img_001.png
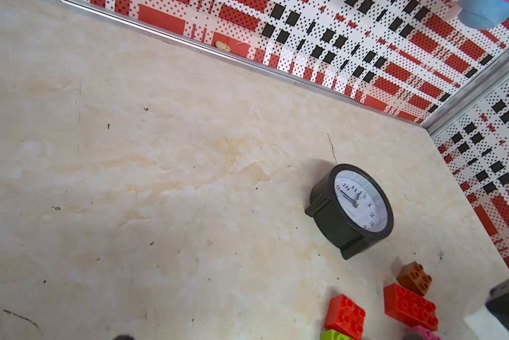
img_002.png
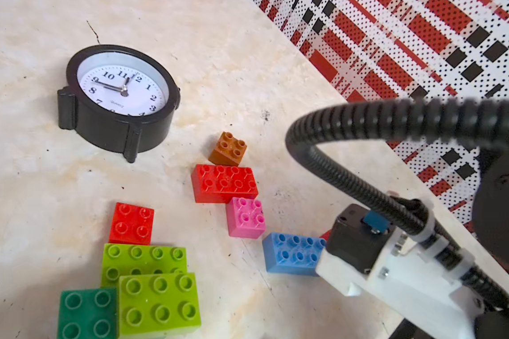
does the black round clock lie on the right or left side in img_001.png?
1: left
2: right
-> 2
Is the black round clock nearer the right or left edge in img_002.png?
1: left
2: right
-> 1
